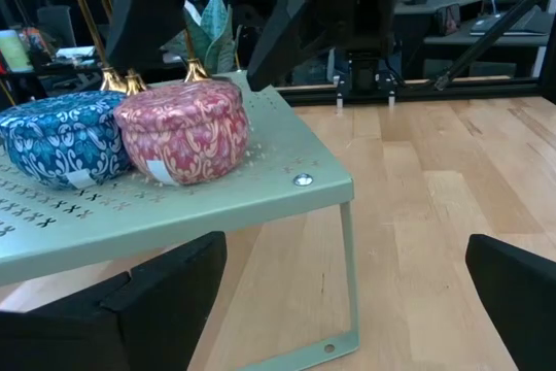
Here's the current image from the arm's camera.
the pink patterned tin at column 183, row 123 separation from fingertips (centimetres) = 9.1
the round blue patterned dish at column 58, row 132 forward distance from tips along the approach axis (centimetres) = 5.8
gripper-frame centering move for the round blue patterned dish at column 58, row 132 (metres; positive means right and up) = [-0.131, 0.027]
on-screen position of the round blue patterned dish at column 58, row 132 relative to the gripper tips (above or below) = above
